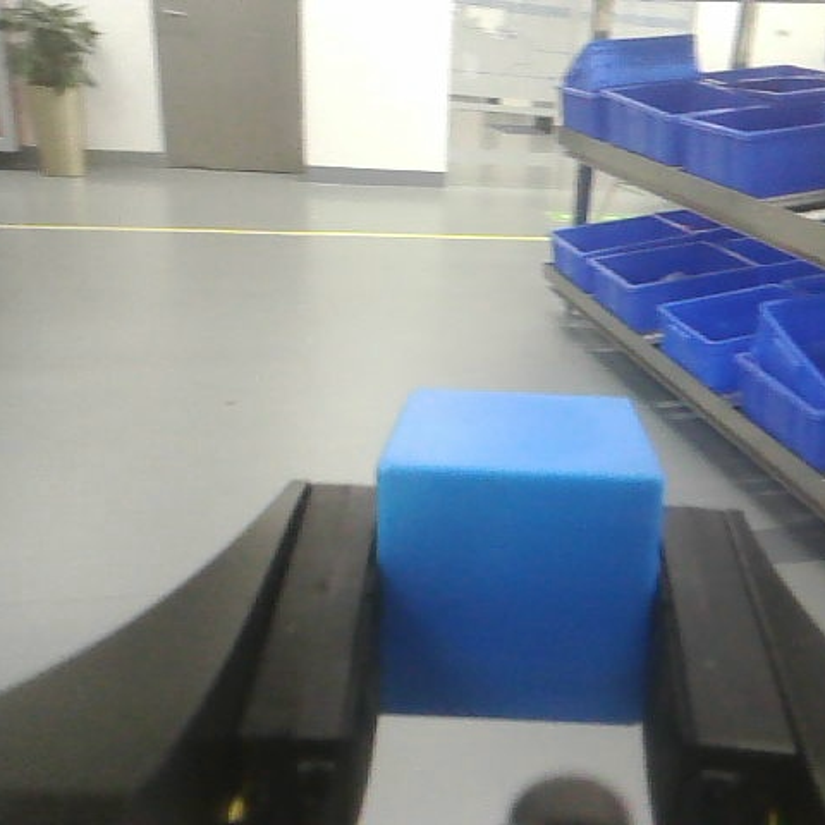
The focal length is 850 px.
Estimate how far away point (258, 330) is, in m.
2.982
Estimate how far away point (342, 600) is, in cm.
9.3
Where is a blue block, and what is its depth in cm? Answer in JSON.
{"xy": [519, 502], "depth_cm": 9.7}
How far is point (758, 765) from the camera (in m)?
0.074
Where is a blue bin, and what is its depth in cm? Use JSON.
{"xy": [707, 330], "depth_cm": 243.5}
